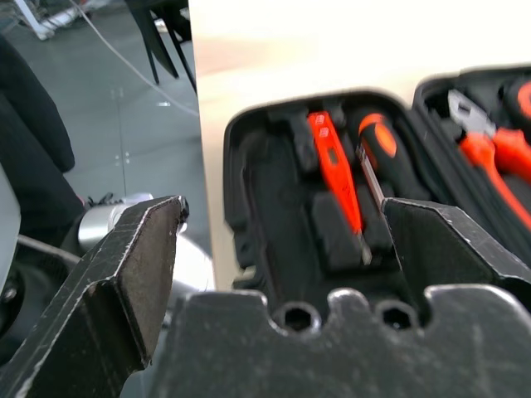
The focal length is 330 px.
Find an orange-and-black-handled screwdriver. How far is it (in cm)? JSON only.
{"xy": [336, 172], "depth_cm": 22.4}
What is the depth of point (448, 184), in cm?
20.5
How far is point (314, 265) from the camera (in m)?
0.201
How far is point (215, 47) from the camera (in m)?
0.371
